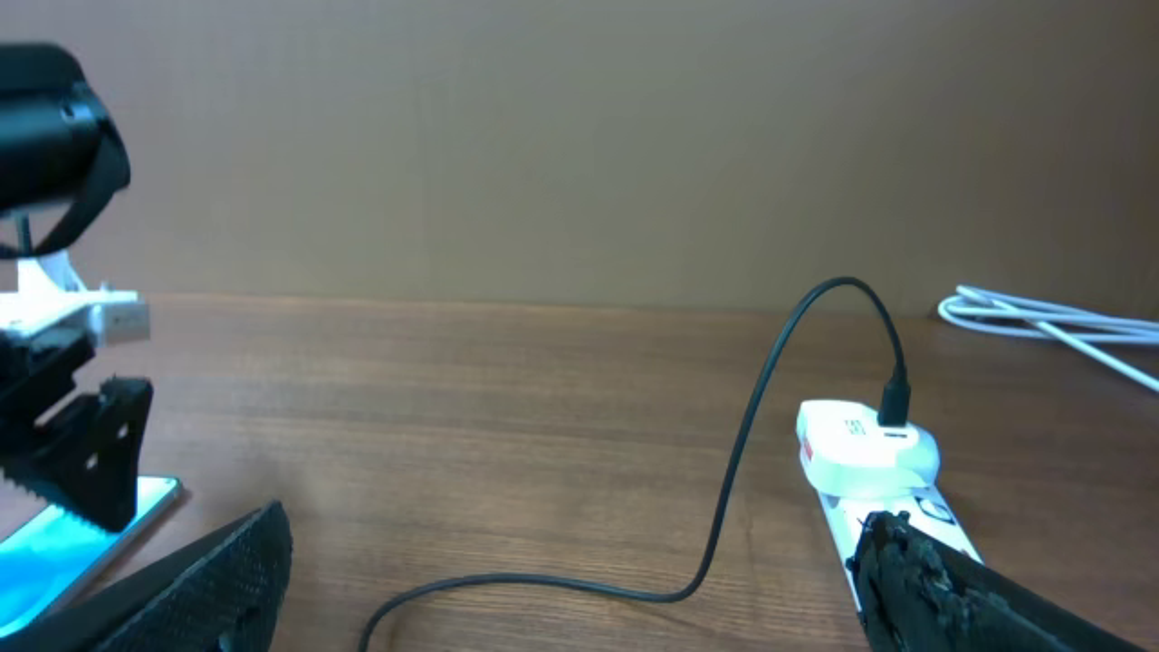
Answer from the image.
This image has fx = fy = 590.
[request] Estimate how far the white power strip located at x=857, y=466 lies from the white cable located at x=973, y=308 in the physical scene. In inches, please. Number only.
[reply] 15.4
